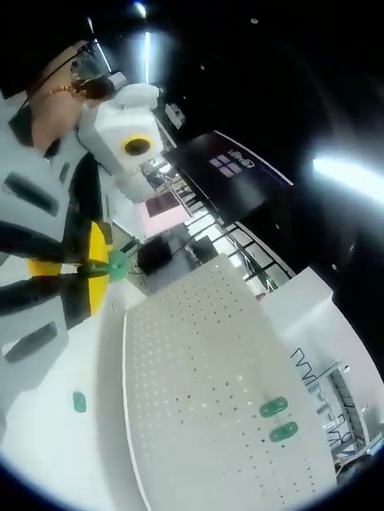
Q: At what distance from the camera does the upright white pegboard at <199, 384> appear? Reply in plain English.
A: 256 mm or so.
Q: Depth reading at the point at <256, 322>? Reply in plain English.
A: Maybe 288 mm.
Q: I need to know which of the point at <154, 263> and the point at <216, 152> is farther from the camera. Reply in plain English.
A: My answer is the point at <154, 263>.
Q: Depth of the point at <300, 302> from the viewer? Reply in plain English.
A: 2231 mm or so.
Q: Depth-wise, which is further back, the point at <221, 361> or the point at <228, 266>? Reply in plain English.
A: The point at <228, 266> lies farther out.
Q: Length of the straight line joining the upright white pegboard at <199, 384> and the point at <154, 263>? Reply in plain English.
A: Straight line: 2508 mm.
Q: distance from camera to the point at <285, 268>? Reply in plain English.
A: 3495 mm.
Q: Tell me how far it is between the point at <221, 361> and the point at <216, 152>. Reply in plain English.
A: My estimate is 833 mm.
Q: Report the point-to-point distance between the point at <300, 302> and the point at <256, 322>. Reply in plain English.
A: Approximately 2612 mm.
